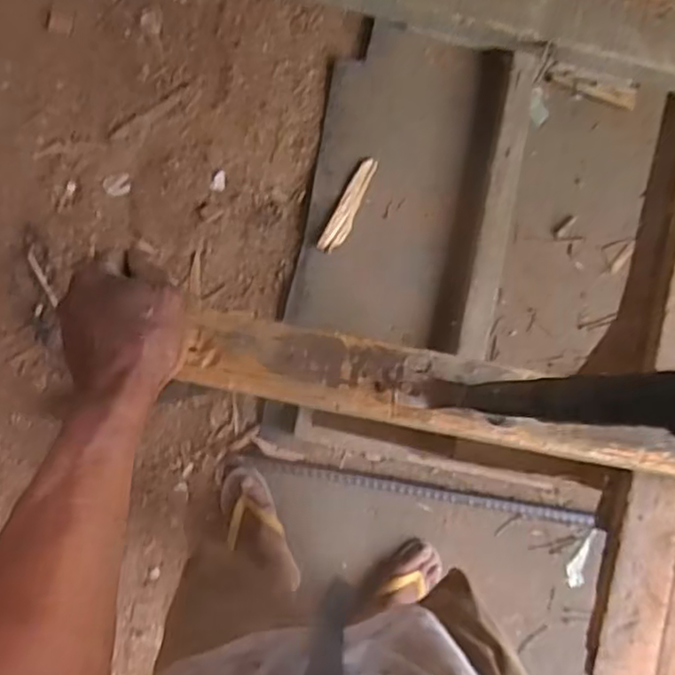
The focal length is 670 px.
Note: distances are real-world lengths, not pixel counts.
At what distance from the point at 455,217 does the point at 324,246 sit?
0.262 m

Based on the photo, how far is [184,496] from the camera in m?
1.227

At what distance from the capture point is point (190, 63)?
1.235 m

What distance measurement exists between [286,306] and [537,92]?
0.632 m

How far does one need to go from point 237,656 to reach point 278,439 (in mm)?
719

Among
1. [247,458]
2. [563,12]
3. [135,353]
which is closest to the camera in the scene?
[135,353]

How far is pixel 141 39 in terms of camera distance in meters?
1.227

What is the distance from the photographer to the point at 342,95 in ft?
4.083

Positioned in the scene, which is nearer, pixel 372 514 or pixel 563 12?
pixel 563 12

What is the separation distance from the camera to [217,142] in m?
1.239

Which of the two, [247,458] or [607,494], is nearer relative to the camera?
[607,494]

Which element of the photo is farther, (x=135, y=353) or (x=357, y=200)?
(x=357, y=200)

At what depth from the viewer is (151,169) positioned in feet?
4.068

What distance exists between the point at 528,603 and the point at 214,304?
0.804 m

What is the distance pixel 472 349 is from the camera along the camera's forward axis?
1179 mm

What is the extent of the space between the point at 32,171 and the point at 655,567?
3.794ft

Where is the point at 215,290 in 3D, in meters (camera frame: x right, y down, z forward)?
(-0.227, -0.087, 1.238)

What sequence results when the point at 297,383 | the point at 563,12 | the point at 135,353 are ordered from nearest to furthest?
the point at 135,353
the point at 297,383
the point at 563,12

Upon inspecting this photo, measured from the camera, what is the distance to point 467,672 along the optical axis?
46.0 cm

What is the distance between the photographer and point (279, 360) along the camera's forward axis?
47.3 centimetres

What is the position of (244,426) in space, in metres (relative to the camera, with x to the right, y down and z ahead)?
(-0.173, 0.165, 1.241)

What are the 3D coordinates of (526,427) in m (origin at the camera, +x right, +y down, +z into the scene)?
(0.135, 0.064, 0.478)

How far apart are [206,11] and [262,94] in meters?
0.185
